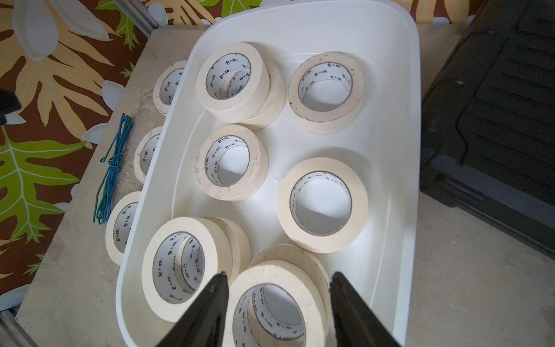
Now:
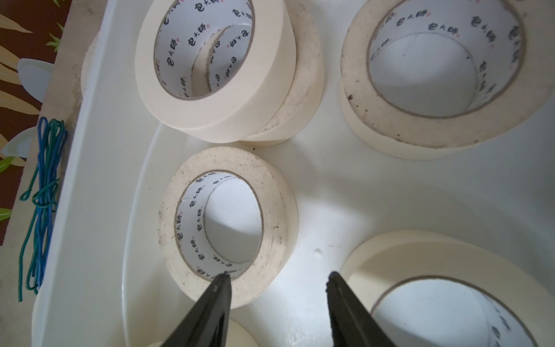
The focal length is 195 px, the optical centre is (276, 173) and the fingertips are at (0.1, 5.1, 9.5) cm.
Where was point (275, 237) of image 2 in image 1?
[255, 162]
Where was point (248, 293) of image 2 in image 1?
[240, 189]
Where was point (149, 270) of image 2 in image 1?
[186, 191]
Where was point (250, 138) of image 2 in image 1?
[246, 121]
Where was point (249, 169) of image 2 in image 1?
[245, 134]
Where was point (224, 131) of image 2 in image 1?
[234, 115]
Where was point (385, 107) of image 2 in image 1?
[303, 107]
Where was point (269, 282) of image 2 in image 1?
[251, 188]
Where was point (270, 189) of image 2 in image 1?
[254, 142]
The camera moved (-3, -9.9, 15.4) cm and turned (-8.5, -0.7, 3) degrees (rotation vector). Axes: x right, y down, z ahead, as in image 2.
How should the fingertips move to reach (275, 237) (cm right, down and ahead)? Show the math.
Same point in image 1: (255, 162)
Lens distortion: small
Corrected for the turn = (255, 162) rotated by (8.5, 0.7, -3) degrees = (256, 134)
Shift in y = 134 − 237 = -103 px
Pixels from centre = 134 − 173 = -39 px
Depth = (focal length × move down − pixels from centre × move ahead) / shift = (195 × (-9.9) − (-39) × 15.4) / (-103) = (-1930.5 − (-600.6)) / (-103) = -1329.9 / (-103) = 12.9 cm
Right of the camera ≈ 0.0 cm
Down from the camera ≈ 4.0 cm
From the fingertips = (right, down, depth) − fingertips = (0.0, 4.0, 12.9) − (0.1, 5.1, 9.5) = (-0.1, -1.1, 3.4) cm
Between the fingers? no
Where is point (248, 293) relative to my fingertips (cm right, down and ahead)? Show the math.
Same point in image 1: (240, 189)
Lens distortion: small
Corrected for the turn = (240, 189) rotated by (8.5, 0.7, -3) degrees = (243, 162)
Shift in y = 162 − 293 = -131 px
Pixels from centre = 162 − 173 = -11 px
Depth = (focal length × move down − pixels from centre × move ahead) / shift = (195 × (-9.9) − (-11) × 15.4) / (-131) = (-1930.5 − (-169.4)) / (-131) = -1761.1 / (-131) = 13.4 cm
Right of the camera ≈ -1.9 cm
Down from the camera ≈ 7.7 cm
From the fingertips = (right, down, depth) − fingertips = (-1.9, 7.7, 13.4) − (0.1, 5.1, 9.5) = (-2.0, 2.6, 3.9) cm
Between the fingers? no
